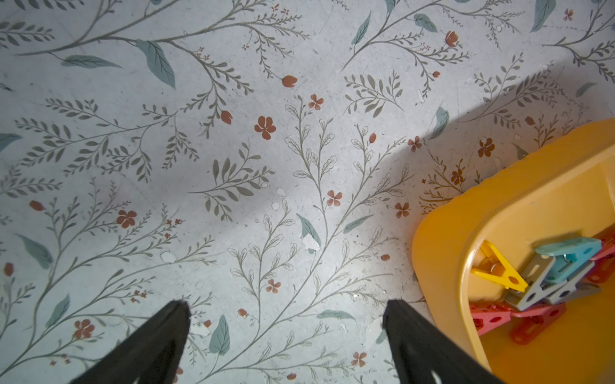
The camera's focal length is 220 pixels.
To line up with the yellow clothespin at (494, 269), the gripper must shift right.
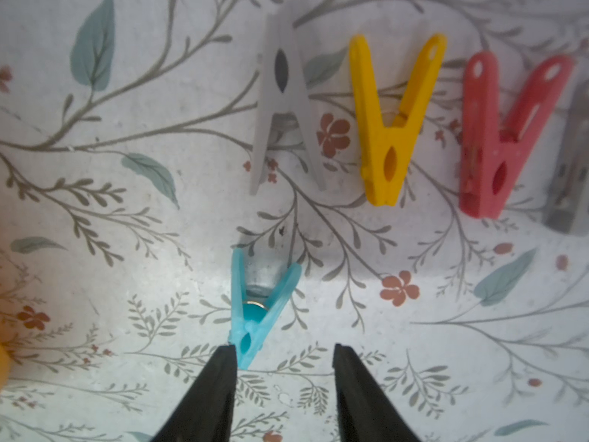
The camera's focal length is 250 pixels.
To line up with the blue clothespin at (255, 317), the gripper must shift left.
